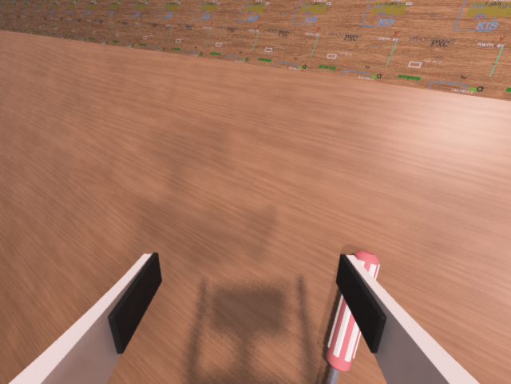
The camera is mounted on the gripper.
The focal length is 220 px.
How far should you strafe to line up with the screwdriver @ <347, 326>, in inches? Right: 2.4 in.
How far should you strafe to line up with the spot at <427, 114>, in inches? Right: 4.6 in.
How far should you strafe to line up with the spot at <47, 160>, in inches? Left: 12.4 in.
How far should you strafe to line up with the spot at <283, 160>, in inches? Right: 1.1 in.
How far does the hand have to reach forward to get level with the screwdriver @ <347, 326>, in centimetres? About 2.9 cm.
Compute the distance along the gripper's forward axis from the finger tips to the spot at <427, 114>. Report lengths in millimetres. About 79 mm.
